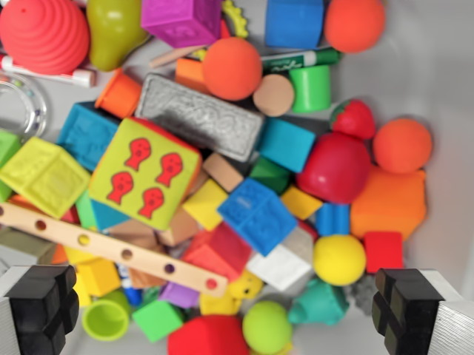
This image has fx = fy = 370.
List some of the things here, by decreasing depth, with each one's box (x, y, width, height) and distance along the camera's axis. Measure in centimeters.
1. lime green cup: [82, 291, 48, 51]; 48.7 cm
2. blue toy block: [288, 279, 61, 46]; 45.0 cm
3. purple cube: [158, 282, 41, 26]; 43.6 cm
4. blue toy block: [316, 203, 34, 34]; 43.5 cm
5. yellow ball: [313, 235, 54, 51]; 43.0 cm
6. wooden strip with holes: [0, 203, 227, 94]; 42.0 cm
7. red toy apple: [330, 99, 45, 41]; 40.5 cm
8. green marker: [261, 47, 80, 26]; 40.5 cm
9. blue toy block: [90, 200, 40, 31]; 40.4 cm
10. orange ball: [373, 118, 60, 56]; 40.4 cm
11. blue toy block: [258, 118, 58, 54]; 40.1 cm
12. lime green cup: [289, 65, 42, 48]; 39.2 cm
13. blue toy block: [57, 102, 61, 69]; 38.8 cm
14. red toy apple: [296, 132, 74, 72]; 38.8 cm
15. silver metallic block: [136, 74, 127, 88]; 37.9 cm
16. blue toy block: [218, 178, 79, 78]; 37.5 cm
17. blue toy block: [265, 0, 59, 49]; 36.7 cm
18. orange ball: [324, 0, 62, 53]; 36.3 cm
19. orange ball: [203, 37, 59, 64]; 35.2 cm
20. purple cube: [141, 0, 80, 48]; 34.1 cm

